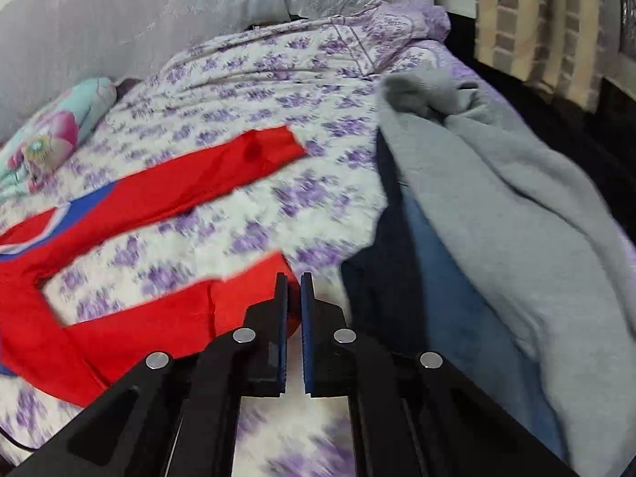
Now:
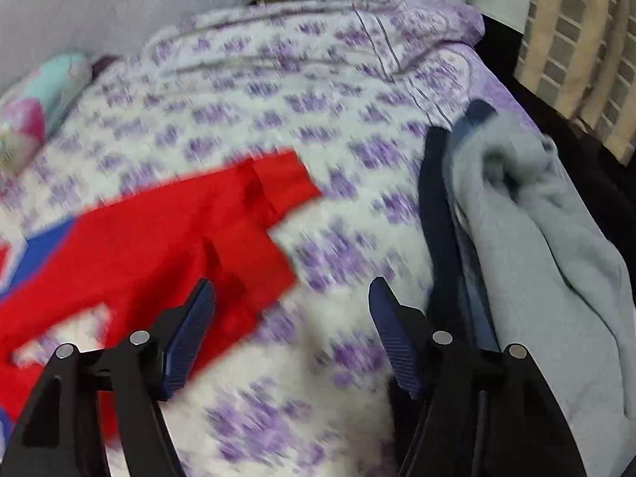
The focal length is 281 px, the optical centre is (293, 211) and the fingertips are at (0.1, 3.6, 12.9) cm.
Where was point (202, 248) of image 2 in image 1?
[209, 191]
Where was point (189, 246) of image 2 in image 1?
[199, 191]
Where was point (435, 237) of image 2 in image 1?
[386, 172]
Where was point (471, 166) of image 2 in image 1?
[380, 95]
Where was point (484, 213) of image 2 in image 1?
[396, 131]
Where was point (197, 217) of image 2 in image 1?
[203, 174]
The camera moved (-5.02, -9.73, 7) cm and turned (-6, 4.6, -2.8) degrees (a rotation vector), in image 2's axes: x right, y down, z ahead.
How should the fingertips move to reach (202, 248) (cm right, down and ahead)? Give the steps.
In image 1: (209, 191)
Lens distortion: small
Without the rotation = (209, 191) rotated by (6, -4.6, 2.8) degrees = (184, 155)
Shift in y = 155 − 248 = -93 px
Pixels from centre = 155 − 211 = -56 px
Depth = (focal length × move down − pixels from centre × move ahead) / shift = (281 × (-9.73) − (-56) × 7) / (-93) = (-2734.13 − (-392)) / (-93) = -2342.13 / (-93) = 25.2 cm
Right of the camera ≈ -8.5 cm
Down from the camera ≈ 3.4 cm
From the fingertips = (right, down, depth) − fingertips = (-8.5, 3.4, 25.2) − (0.1, 3.6, 12.9) = (-8.6, -0.2, 12.3) cm
Between the fingers? no
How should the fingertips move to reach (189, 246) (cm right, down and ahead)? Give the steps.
In image 1: (199, 191)
Lens distortion: small
Without the rotation = (199, 191) rotated by (6, -4.6, 2.8) degrees = (173, 155)
Shift in y = 155 − 246 = -91 px
Pixels from centre = 155 − 211 = -56 px
Depth = (focal length × move down − pixels from centre × move ahead) / shift = (281 × (-9.73) − (-56) × 7) / (-91) = (-2734.13 − (-392)) / (-91) = -2342.13 / (-91) = 25.7 cm
Right of the camera ≈ -10.0 cm
Down from the camera ≈ 3.4 cm
From the fingertips = (right, down, depth) − fingertips = (-10.0, 3.4, 25.7) − (0.1, 3.6, 12.9) = (-10.1, -0.2, 12.8) cm
Between the fingers? no
